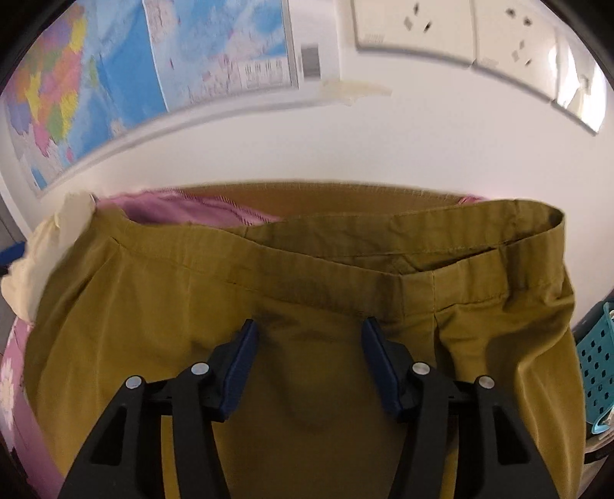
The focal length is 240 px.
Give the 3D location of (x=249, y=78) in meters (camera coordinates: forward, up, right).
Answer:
(0.151, 0.156, -0.049)

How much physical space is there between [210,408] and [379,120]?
8.27 inches

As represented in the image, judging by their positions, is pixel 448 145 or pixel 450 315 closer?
pixel 450 315

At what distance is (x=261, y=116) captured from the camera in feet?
0.575

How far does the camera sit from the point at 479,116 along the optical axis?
12.9 centimetres

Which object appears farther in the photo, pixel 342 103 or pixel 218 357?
pixel 342 103

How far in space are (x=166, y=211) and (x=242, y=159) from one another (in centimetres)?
11.4

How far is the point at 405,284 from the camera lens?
0.125 meters

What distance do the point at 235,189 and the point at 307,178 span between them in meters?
0.078

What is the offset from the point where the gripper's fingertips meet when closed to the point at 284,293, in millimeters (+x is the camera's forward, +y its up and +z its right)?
(7, 19, -14)

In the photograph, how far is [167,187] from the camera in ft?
0.799

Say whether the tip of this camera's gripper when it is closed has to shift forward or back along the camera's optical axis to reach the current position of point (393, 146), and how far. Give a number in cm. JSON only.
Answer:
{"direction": "forward", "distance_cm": 4.3}

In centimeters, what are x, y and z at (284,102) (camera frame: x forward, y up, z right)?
(16.4, 13.4, -1.9)

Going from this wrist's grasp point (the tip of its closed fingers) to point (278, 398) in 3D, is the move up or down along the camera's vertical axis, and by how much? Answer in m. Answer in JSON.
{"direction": "down", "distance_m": 0.038}

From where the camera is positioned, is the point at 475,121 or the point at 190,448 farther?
the point at 475,121

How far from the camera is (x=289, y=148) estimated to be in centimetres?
19.2

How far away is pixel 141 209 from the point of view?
239 mm

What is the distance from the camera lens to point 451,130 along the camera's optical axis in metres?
0.147

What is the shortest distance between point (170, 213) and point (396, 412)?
27.7 centimetres

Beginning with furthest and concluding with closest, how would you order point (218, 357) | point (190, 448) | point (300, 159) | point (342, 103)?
point (300, 159) → point (342, 103) → point (218, 357) → point (190, 448)

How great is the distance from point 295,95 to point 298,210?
114mm

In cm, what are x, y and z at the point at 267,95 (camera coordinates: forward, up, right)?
(16.1, 14.2, -3.4)

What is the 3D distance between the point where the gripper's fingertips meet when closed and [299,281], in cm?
2.7

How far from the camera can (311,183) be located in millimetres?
213

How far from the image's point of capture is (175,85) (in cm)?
15.5

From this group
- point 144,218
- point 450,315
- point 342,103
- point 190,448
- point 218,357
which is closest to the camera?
point 190,448

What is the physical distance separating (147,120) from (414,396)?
32.0cm
